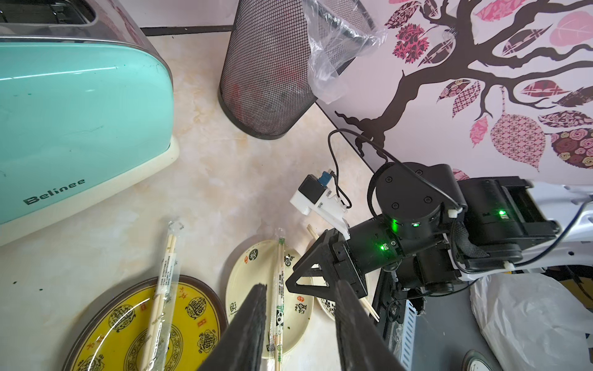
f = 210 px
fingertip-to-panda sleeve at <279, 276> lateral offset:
left 1.2in
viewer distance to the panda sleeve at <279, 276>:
13.2in
